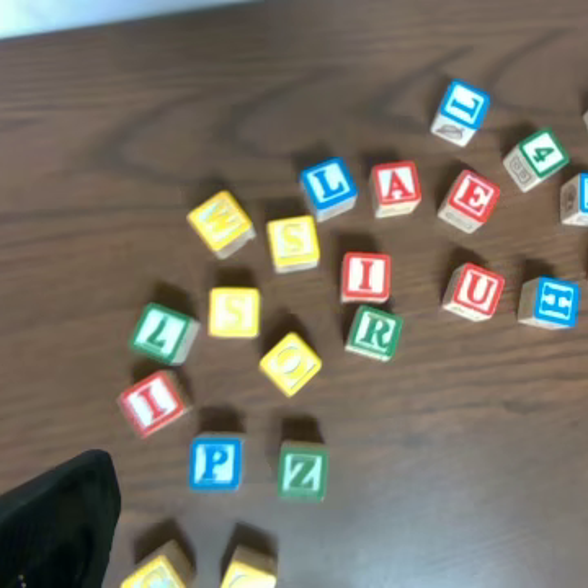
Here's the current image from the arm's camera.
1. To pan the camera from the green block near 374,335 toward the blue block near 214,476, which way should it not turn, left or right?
Right.
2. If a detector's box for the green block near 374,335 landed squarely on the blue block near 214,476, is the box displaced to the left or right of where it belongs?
Left.
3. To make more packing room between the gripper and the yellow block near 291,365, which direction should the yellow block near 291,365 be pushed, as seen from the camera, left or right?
Left.
